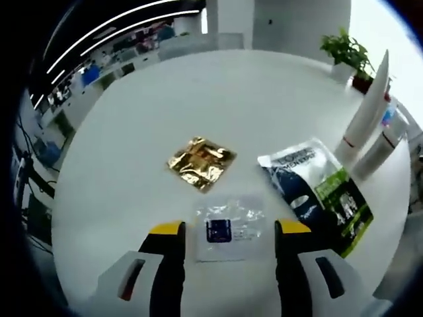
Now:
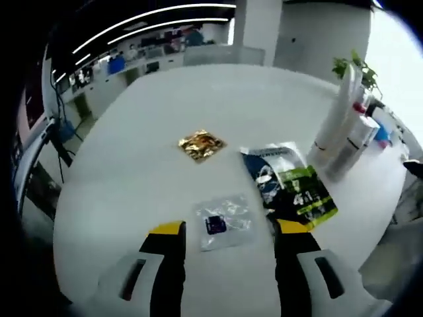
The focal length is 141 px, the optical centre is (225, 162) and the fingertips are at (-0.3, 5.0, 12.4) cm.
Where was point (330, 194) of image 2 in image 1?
[366, 201]
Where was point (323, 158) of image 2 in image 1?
[353, 156]
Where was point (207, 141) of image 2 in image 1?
[209, 155]
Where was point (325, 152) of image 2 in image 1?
[355, 149]
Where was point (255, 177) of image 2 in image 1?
[290, 201]
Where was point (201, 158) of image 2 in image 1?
[207, 184]
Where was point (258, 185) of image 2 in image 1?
[295, 211]
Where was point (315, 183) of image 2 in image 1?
[351, 191]
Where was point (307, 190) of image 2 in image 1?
[346, 203]
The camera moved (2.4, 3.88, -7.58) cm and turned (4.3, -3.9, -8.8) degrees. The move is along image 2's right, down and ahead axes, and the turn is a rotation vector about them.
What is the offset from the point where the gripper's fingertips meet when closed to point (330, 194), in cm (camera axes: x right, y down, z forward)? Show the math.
In image 1: (366, 201)
Lens distortion: too large to triangulate
Depth by eye ≈ 17.8 cm
Right of the camera ≈ 17.2 cm
Down from the camera ≈ 5.2 cm
Offset = (right, down, depth) − fingertips = (17.2, 5.2, 17.8) − (-0.3, 5.0, 12.4) = (17.5, 0.2, 5.4) cm
Between the fingers? no
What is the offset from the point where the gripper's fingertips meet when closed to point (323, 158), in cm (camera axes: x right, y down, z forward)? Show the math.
In image 1: (353, 156)
Lens distortion: too large to triangulate
Depth by eye ≈ 21.0 cm
Right of the camera ≈ 17.9 cm
Down from the camera ≈ -0.8 cm
Offset = (right, down, depth) − fingertips = (17.9, -0.8, 21.0) − (-0.3, 5.0, 12.4) = (18.2, -5.8, 8.6) cm
Between the fingers? no
